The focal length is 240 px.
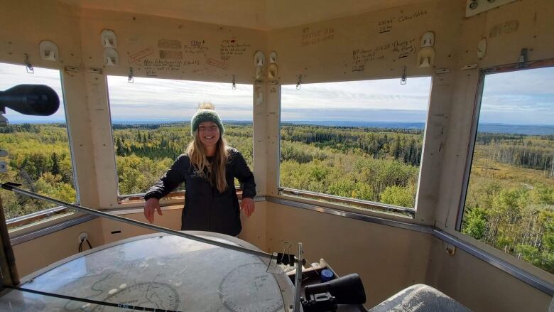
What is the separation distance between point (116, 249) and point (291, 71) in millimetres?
1677

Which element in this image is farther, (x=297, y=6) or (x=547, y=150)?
(x=297, y=6)

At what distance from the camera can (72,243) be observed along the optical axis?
1696 mm

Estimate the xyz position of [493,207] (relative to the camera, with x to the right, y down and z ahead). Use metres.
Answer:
(1.29, 0.31, 1.42)

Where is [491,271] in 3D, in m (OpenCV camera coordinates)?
(1.25, 0.67, 1.38)

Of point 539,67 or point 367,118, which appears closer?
point 539,67

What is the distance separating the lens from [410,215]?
1776 mm

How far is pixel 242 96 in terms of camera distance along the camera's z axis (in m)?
2.07

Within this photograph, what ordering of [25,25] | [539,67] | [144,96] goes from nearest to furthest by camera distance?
[539,67]
[25,25]
[144,96]

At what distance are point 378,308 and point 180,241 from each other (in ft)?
3.37

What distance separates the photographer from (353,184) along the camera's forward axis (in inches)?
77.6

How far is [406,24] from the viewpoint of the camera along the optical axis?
155 centimetres

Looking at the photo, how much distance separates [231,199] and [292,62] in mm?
1203

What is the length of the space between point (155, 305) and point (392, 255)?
166 cm

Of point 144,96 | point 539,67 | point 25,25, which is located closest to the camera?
point 539,67

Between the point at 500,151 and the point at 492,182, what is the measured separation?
7.3 inches

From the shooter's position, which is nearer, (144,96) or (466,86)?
(466,86)

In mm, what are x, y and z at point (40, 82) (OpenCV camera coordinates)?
(-1527, -478, 1536)

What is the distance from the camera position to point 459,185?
1.52 meters

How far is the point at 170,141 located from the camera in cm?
205

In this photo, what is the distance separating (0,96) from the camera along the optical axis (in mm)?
630

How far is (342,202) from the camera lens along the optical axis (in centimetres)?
200

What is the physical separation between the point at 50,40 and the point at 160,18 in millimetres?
680
